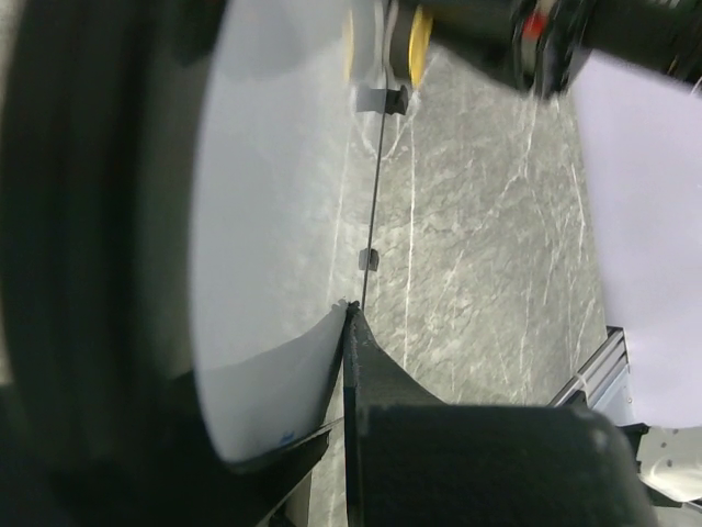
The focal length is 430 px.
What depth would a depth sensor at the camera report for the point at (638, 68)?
About 19.8 cm from the camera.
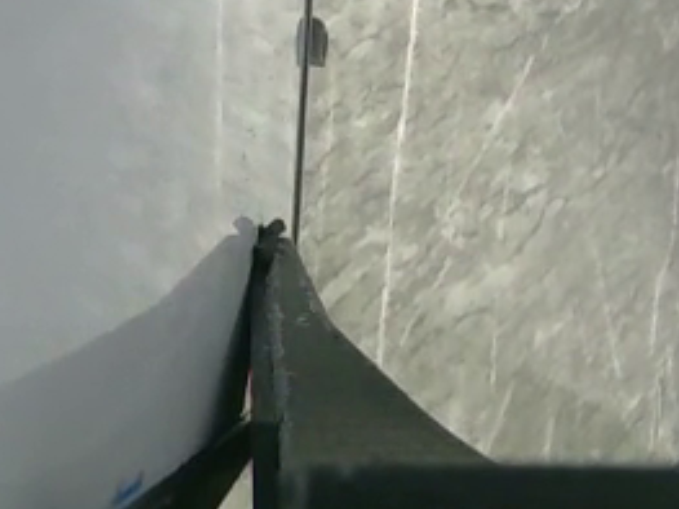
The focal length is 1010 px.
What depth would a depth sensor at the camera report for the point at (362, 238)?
About 41.5 cm from the camera.
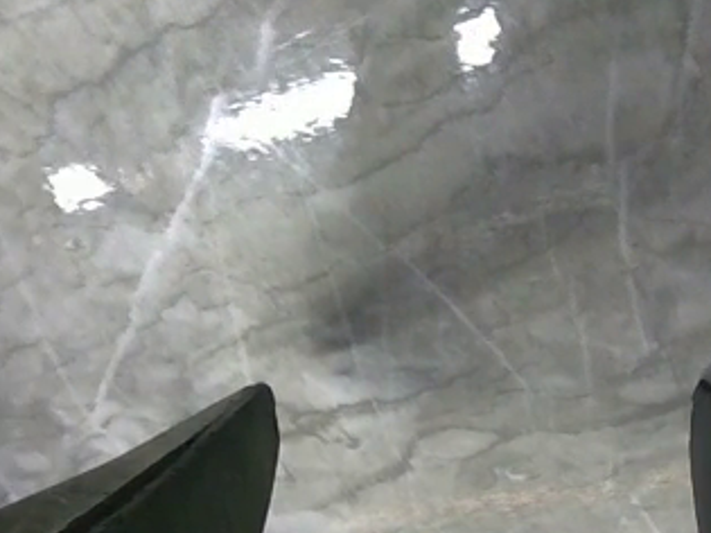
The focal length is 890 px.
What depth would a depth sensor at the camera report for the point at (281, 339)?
About 16.2 cm from the camera.
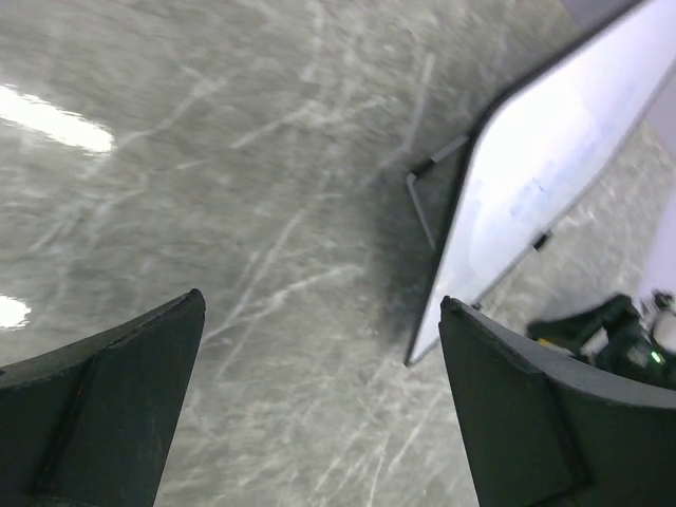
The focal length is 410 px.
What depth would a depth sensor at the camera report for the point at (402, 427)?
About 47.2 cm from the camera.
